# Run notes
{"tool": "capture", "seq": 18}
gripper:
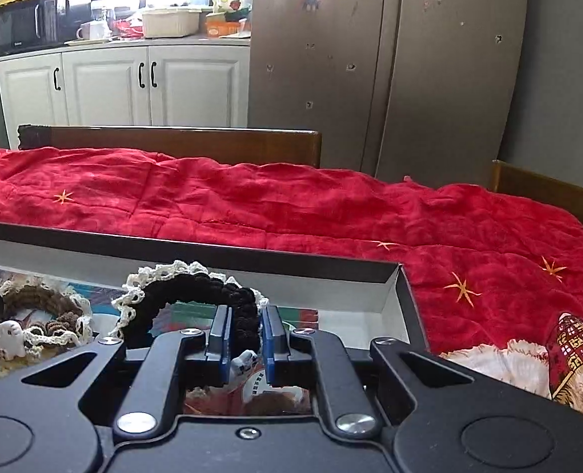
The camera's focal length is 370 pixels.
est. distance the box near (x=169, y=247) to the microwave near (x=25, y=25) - 186.3 centimeters.
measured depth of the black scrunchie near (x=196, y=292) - 14.8 centimeters.
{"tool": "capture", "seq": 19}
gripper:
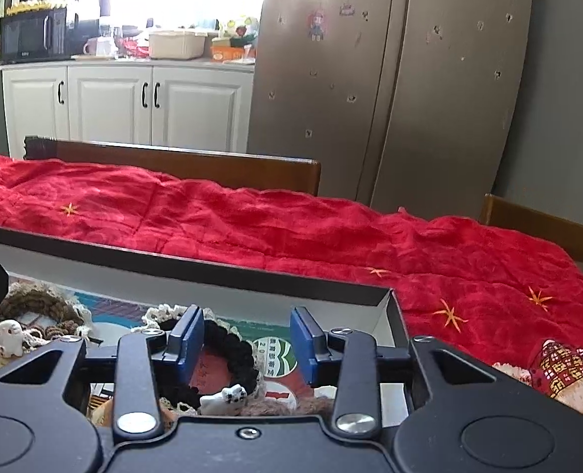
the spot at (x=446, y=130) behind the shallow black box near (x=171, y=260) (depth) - 93.5 centimeters.
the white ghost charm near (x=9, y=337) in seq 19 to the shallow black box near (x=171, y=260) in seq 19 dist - 11.0 centimeters.
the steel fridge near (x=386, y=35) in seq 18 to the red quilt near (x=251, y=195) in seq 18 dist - 95.2 centimeters.
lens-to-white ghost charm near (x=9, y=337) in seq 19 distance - 14.6 centimeters.
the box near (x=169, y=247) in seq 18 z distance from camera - 21.1 centimeters.
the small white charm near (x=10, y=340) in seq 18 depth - 14.1 centimeters.
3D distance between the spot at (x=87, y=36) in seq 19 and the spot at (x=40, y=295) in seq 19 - 188.7 centimeters.
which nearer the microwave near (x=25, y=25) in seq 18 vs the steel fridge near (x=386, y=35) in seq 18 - The steel fridge.
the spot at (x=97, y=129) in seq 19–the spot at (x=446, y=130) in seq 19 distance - 149.4 centimeters.
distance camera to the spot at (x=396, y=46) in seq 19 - 103.4 centimeters.
